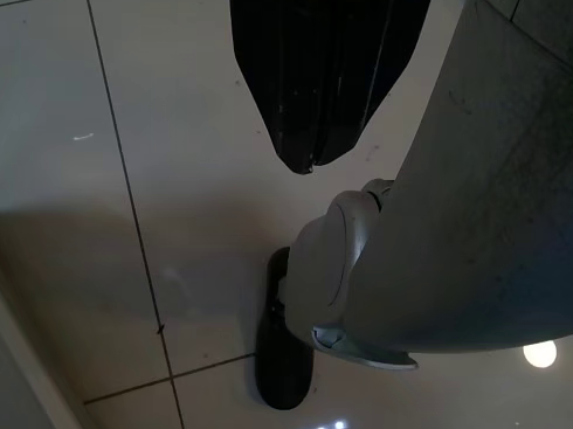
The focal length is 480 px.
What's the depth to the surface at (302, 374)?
554 mm
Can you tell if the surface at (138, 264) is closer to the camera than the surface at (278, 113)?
No
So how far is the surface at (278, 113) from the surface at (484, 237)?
64 mm
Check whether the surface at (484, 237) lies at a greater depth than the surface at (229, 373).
No
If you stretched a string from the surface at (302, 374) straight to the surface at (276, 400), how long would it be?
43 mm
